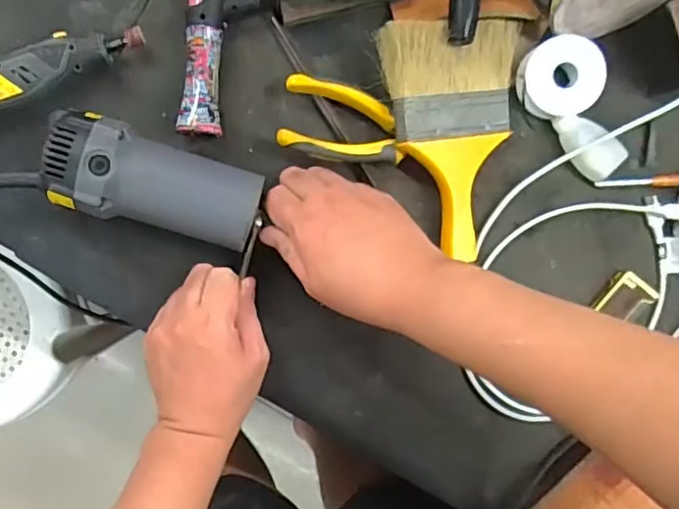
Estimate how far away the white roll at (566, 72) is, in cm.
48.4
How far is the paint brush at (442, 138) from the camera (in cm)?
48.2
